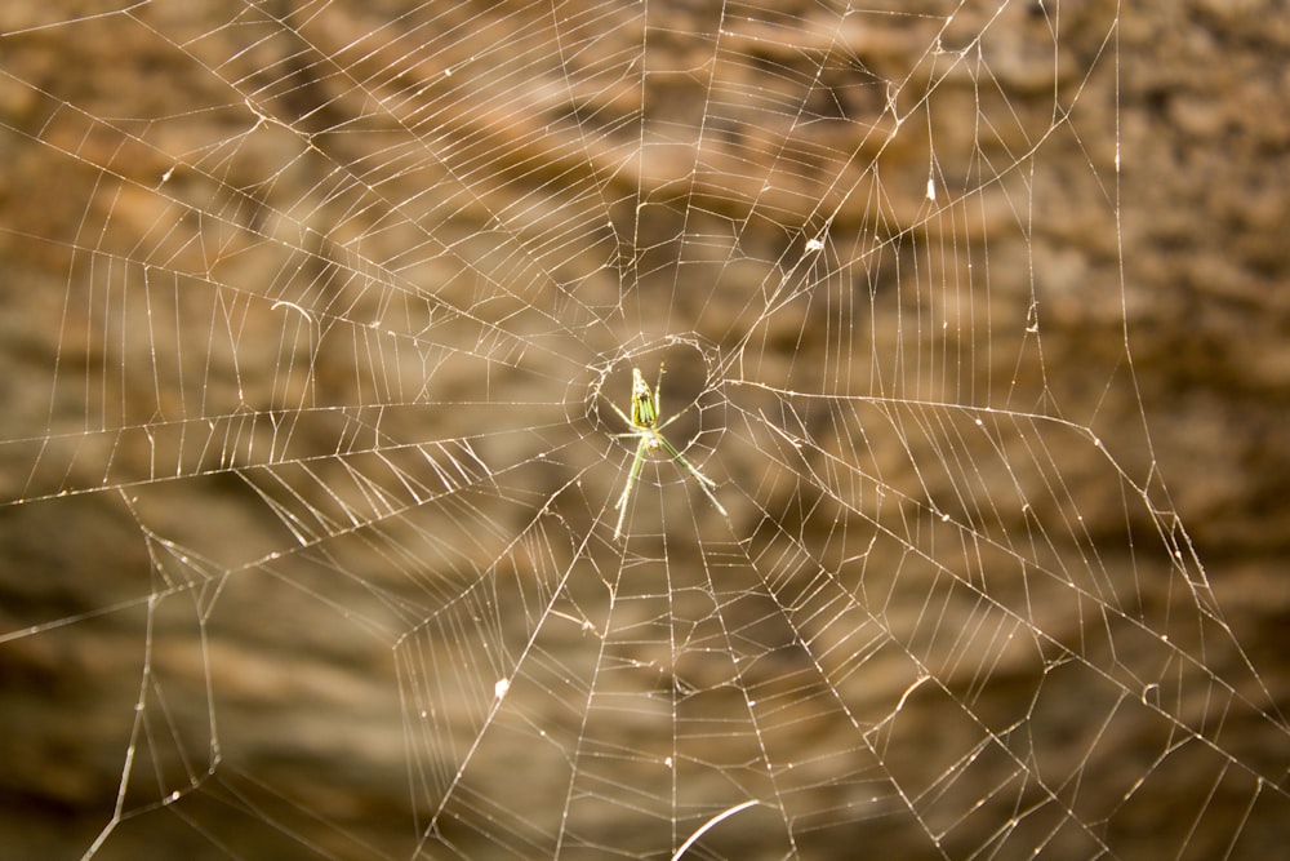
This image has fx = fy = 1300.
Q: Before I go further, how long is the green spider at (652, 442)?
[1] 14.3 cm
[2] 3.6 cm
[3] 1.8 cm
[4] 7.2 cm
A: 3
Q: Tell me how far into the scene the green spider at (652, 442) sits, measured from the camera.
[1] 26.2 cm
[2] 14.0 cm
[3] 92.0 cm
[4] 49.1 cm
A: 2
